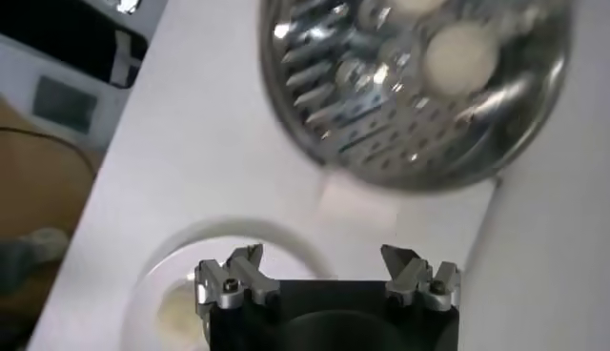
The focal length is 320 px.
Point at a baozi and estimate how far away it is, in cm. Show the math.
Pixel: (460, 55)
Edges: (451, 26), (472, 90)
Span in the image = sqrt((472 - 451)^2 + (90 - 26)^2) = 67 px
True span: about 7.3 cm
Distance from the camera = focal length * true span / span in the image = 320 * 7.3 / 67 = 34.9 cm
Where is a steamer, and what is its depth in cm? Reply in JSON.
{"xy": [382, 124], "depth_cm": 35.1}
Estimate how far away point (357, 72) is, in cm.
34.5
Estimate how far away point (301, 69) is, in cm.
33.5
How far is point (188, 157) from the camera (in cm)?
46.7
